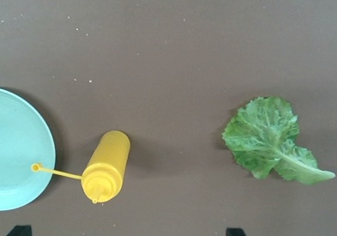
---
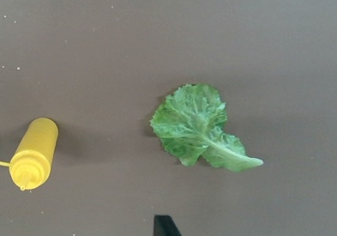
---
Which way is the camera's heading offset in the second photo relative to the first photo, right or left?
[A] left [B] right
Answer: B
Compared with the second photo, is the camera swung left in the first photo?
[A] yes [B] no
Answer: A
